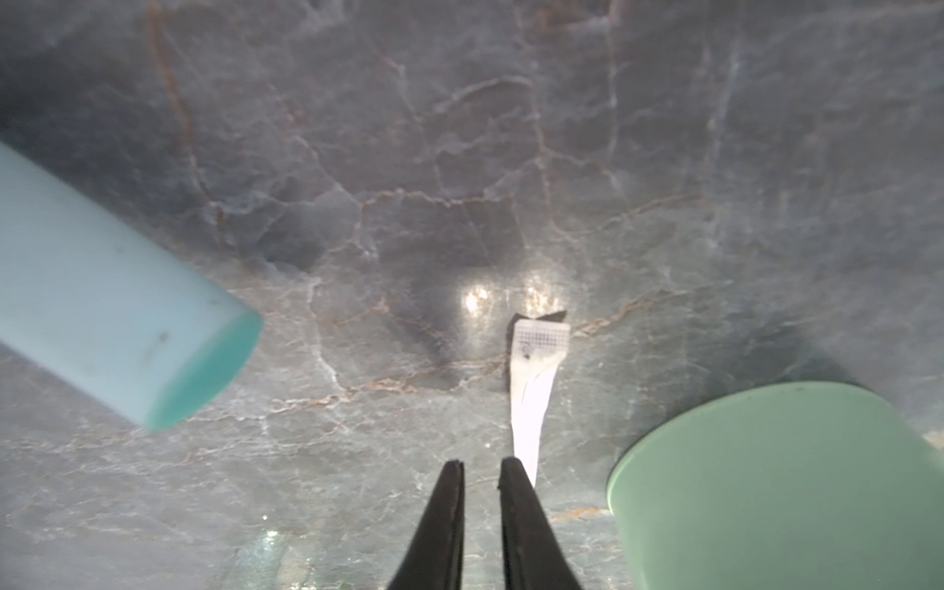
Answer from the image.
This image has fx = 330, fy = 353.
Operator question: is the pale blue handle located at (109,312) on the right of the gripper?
no
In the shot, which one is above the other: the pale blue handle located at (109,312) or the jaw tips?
the pale blue handle located at (109,312)
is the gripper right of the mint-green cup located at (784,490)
no
